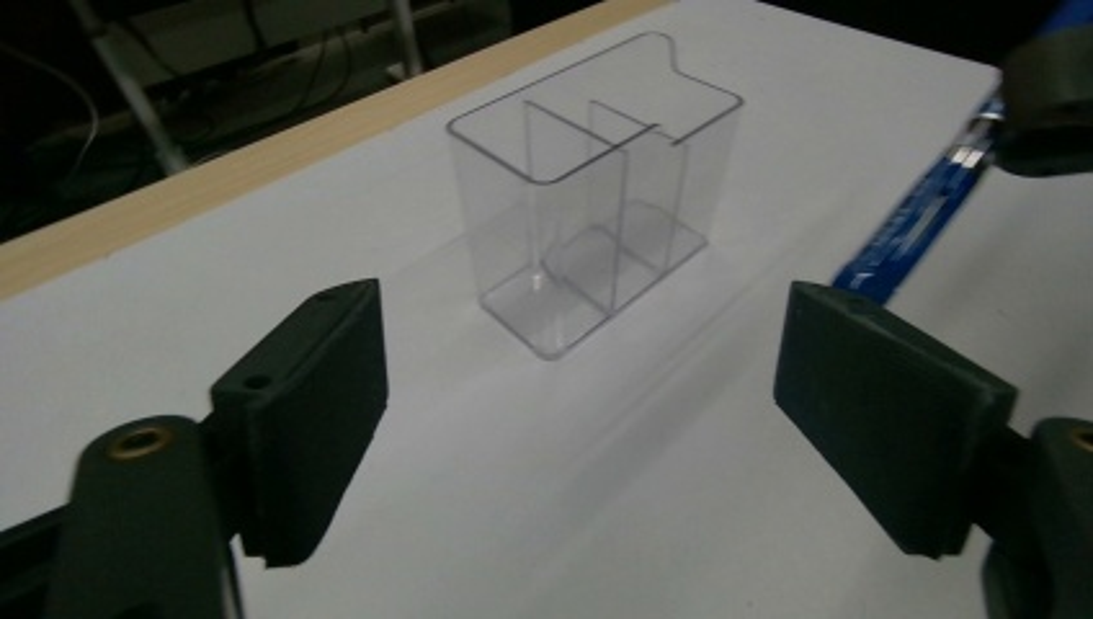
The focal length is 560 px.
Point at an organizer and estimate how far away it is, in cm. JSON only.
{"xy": [555, 235], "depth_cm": 21.3}
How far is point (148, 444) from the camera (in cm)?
6.5
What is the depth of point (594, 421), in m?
0.246
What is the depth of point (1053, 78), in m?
0.130
